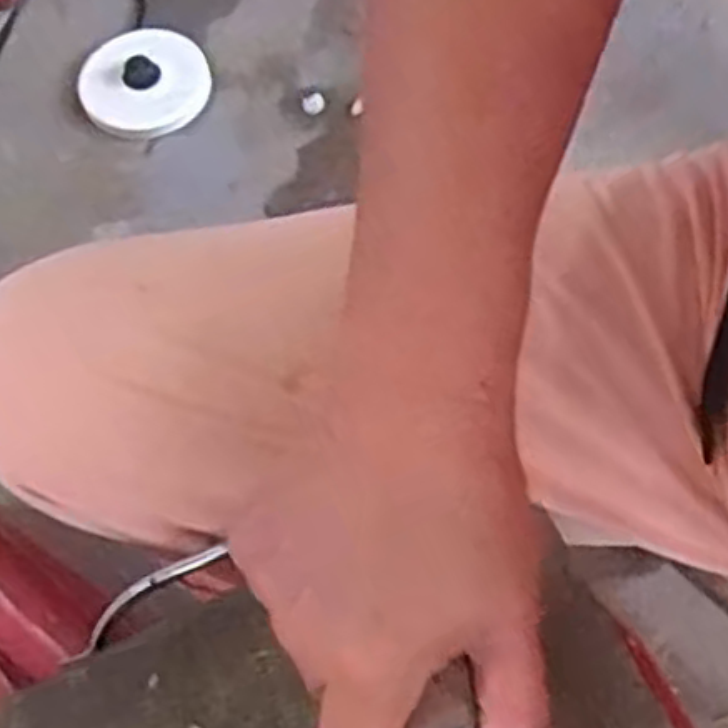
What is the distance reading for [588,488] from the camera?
0.432 meters

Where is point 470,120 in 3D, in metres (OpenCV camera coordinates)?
(0.033, -0.072, 0.305)

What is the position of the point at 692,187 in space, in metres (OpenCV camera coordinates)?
(0.142, -0.076, 0.433)

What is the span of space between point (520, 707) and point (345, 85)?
2.674ft

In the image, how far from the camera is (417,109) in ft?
1.003

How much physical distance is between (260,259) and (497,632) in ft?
0.639

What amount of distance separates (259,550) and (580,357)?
6.40 inches

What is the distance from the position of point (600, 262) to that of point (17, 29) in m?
0.854

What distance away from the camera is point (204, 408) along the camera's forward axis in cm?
40.8

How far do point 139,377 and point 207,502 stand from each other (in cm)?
6.7

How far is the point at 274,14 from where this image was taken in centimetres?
108.0

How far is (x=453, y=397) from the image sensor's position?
30.3 cm

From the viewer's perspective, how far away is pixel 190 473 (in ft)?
1.410

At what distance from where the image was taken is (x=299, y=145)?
1000 millimetres

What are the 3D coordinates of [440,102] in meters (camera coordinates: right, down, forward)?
(0.024, -0.077, 0.306)

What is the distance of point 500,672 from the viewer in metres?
0.305

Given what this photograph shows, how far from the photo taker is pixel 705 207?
0.422 m
